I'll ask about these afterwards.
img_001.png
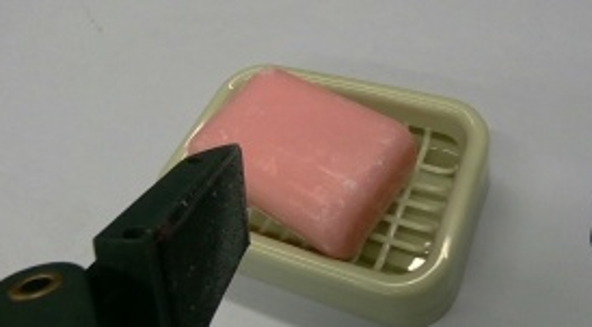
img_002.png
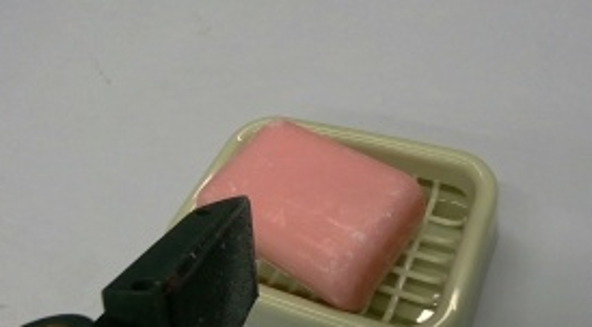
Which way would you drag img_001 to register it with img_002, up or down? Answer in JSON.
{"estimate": "down"}
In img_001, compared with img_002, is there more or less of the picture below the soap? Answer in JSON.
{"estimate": "more"}
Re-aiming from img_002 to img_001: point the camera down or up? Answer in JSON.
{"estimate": "down"}
